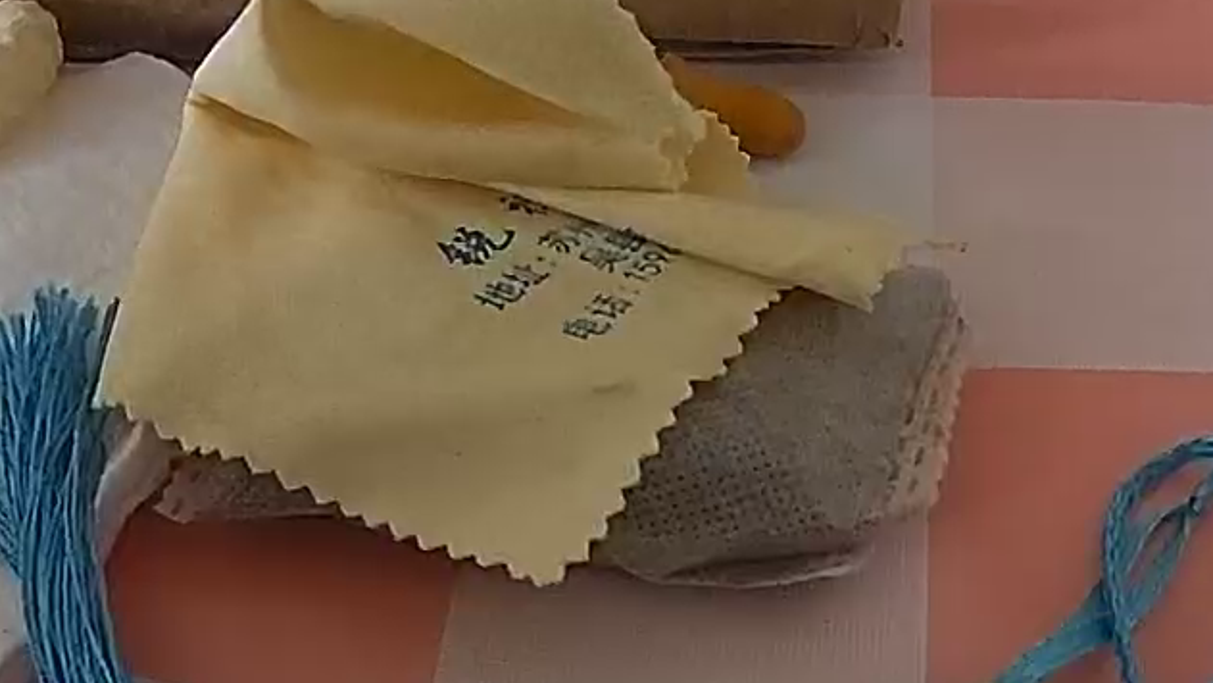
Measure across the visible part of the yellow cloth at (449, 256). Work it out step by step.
Physical span ≈ 6.3 cm
Edges: (249, 460), (653, 51)
Span in pixels = √((653 − 249)² + (460 − 51)²) = 575 px
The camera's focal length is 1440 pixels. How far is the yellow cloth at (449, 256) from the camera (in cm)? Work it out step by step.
Distance = focal length × physical span ÷ span in pixels = 1440 × 6.3 ÷ 575 = 15.8 cm
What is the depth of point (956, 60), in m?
0.224
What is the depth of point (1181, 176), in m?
0.207
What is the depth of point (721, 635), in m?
0.157
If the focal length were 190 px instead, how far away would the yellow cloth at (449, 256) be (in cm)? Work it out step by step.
Distance = focal length × physical span ÷ span in pixels = 190 × 6.3 ÷ 575 = 2.1 cm
